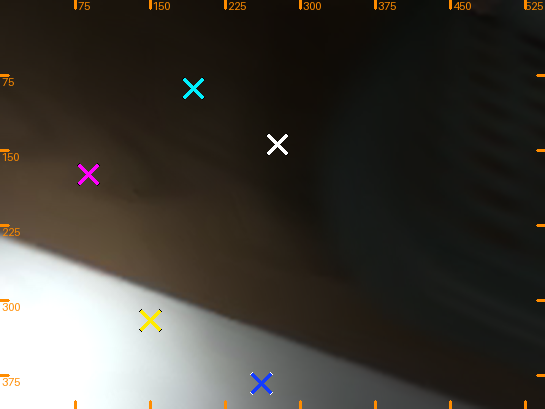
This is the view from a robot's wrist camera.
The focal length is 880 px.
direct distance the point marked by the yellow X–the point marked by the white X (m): 0.169
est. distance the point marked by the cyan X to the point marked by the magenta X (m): 0.112
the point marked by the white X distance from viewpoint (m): 0.612
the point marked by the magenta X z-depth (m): 0.644
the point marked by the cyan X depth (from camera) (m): 0.593
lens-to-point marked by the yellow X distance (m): 0.667
